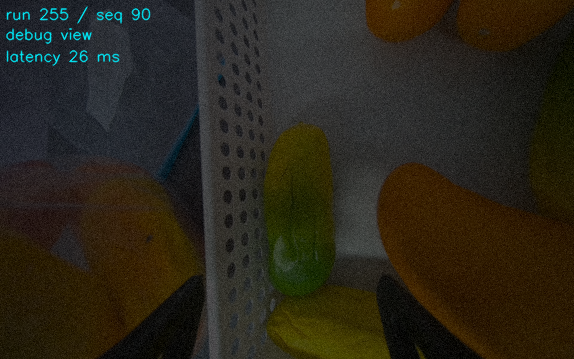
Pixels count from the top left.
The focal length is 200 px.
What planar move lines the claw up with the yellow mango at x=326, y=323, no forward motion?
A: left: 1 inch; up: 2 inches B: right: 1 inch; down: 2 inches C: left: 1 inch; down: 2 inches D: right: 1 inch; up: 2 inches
B: right: 1 inch; down: 2 inches
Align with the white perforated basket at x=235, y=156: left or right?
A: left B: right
A: left
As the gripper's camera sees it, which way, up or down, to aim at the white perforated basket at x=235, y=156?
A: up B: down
A: up
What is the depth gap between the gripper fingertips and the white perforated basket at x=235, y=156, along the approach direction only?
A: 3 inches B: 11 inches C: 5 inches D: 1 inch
A: 3 inches
